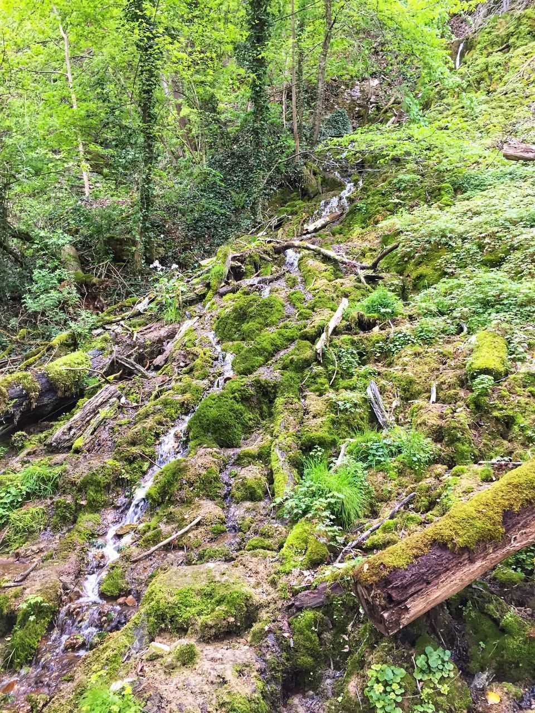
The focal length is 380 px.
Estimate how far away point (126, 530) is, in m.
4.988
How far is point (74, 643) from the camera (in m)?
3.871
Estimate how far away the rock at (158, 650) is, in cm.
314.6
